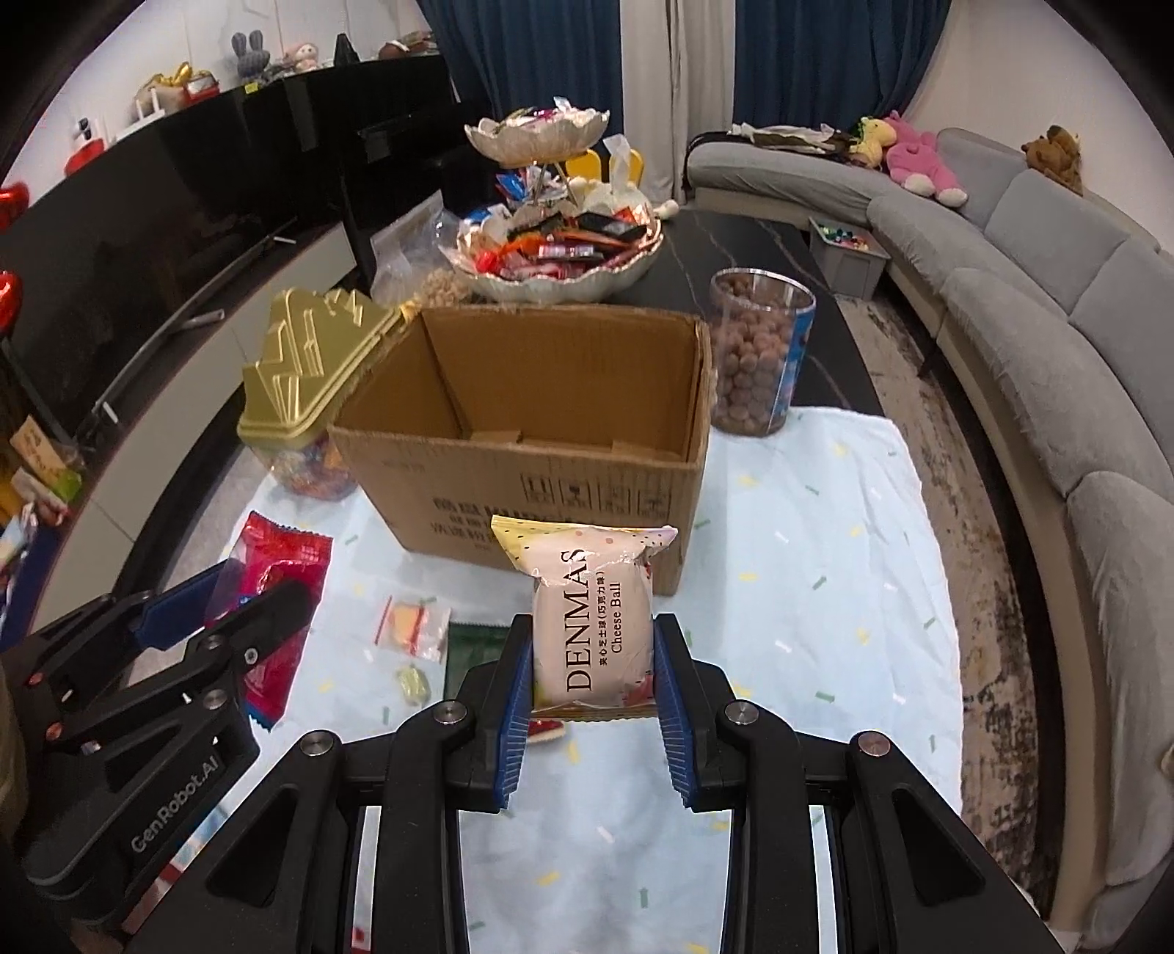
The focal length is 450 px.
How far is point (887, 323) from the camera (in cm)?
126.7
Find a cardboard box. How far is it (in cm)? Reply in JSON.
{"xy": [572, 412], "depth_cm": 39.3}
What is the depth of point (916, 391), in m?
1.051
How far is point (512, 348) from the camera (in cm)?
34.8
